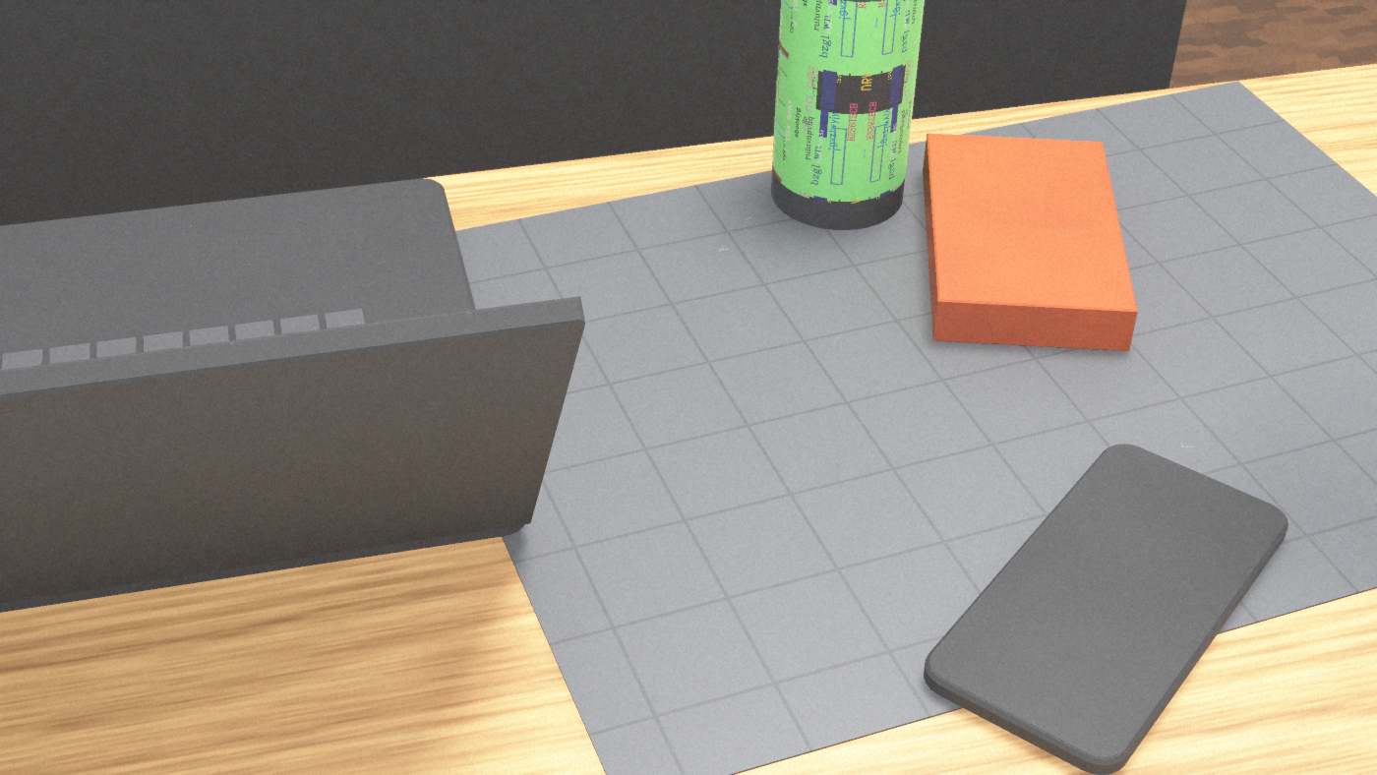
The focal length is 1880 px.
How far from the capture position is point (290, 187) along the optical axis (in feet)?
4.096

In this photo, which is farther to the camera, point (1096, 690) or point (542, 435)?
point (1096, 690)

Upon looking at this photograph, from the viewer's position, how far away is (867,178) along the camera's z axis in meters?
0.874

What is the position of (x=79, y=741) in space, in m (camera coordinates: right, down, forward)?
(-0.208, 0.121, 0.641)

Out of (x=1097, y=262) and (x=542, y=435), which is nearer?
(x=542, y=435)

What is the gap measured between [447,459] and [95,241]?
0.317 meters

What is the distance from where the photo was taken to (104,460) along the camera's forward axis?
1.791ft

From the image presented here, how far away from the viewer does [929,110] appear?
1341 millimetres

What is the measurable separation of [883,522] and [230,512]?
253 millimetres

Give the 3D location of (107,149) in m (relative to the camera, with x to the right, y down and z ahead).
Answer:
(-0.370, -0.152, 1.198)

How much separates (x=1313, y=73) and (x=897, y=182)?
282 millimetres

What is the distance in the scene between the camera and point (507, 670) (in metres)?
0.670

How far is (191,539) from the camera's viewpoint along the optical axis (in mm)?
647

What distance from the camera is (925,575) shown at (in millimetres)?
710

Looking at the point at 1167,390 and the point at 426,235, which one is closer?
the point at 1167,390

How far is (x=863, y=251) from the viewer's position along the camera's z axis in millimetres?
877

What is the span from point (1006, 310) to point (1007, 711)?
22.0cm
